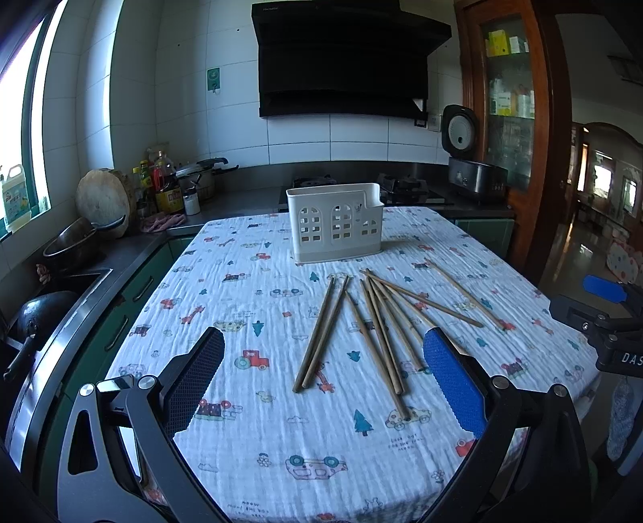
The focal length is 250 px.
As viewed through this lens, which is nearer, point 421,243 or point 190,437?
point 190,437

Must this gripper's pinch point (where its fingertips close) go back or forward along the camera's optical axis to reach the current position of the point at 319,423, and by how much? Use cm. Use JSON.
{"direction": "forward", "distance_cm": 8.6}

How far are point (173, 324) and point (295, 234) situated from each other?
0.937 ft

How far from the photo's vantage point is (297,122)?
1.159 meters

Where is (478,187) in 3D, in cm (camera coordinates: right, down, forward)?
(74.2, -34.7, 99.0)

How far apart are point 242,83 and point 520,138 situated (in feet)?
4.894

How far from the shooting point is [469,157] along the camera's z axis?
3.887 ft

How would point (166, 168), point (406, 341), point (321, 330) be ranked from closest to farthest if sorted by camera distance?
point (406, 341), point (321, 330), point (166, 168)

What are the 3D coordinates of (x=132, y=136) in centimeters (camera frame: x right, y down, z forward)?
(-92.2, -59.2, 80.7)

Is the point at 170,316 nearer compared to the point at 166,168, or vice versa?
the point at 170,316

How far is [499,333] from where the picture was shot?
0.301 meters

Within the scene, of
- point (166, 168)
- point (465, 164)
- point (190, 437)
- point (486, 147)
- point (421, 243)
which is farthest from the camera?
point (486, 147)

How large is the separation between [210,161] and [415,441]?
1230 millimetres

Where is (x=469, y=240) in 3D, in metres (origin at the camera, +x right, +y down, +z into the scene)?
(0.405, -0.054, 0.605)

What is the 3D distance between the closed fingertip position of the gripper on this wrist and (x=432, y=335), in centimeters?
5.7

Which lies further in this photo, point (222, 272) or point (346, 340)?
point (222, 272)

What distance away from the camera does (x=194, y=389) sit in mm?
75

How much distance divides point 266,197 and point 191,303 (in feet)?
2.529

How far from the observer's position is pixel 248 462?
0.566 feet

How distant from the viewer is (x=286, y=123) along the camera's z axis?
1.155 m

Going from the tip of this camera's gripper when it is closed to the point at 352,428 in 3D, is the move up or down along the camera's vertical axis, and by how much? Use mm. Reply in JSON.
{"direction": "down", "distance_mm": 137}

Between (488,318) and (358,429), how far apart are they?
27.7 centimetres

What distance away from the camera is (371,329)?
0.339m

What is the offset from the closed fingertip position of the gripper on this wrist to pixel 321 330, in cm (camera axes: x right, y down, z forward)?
(-0.4, 6.4, 21.1)

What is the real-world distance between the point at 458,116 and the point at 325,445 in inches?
58.79

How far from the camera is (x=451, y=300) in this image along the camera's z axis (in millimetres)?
384

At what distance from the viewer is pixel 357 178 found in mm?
1320
